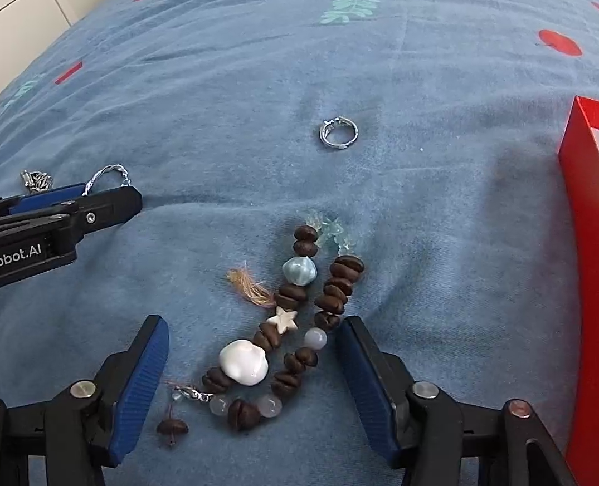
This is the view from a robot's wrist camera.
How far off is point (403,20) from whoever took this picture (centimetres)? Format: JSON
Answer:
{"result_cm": 23.7}
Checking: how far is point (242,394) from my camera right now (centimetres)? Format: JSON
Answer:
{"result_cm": 10.4}
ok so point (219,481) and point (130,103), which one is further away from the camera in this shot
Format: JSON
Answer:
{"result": "point (130,103)"}
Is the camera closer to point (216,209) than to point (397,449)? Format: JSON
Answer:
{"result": false}
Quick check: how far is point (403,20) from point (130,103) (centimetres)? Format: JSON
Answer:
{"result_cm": 23.6}
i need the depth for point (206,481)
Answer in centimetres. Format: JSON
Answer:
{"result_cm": 8.8}
